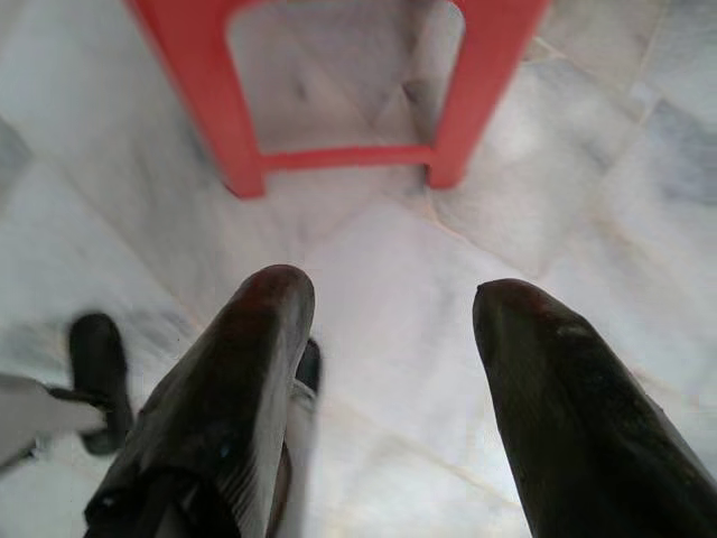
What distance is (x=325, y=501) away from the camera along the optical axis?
61.7 centimetres

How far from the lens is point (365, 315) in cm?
63.4

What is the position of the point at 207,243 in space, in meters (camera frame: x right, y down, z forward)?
(-0.209, -0.028, 0.635)

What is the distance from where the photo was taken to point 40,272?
62.8 cm

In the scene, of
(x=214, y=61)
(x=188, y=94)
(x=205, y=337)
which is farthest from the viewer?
(x=188, y=94)

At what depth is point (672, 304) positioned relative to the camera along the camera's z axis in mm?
651

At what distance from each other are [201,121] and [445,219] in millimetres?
369

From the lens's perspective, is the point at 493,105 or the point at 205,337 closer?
the point at 205,337

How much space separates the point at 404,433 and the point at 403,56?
0.54m

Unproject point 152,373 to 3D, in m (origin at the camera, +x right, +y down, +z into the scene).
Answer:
(-0.283, 0.153, 0.624)

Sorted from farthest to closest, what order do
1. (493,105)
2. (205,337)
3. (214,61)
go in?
(493,105)
(214,61)
(205,337)

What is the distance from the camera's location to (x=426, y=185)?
64.6 centimetres

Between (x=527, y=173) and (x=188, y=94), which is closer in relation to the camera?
(x=188, y=94)

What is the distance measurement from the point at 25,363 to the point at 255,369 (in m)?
0.73

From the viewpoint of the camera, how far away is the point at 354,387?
0.63 metres

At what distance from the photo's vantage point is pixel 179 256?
0.63 meters

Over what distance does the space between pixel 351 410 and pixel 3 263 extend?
0.53 m

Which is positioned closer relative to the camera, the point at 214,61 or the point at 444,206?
the point at 214,61

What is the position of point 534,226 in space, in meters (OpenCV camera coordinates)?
(0.260, -0.054, 0.650)

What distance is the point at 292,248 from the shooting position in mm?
637

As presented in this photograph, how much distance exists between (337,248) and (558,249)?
320 millimetres

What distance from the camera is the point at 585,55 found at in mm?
665

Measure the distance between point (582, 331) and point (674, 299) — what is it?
0.72 metres
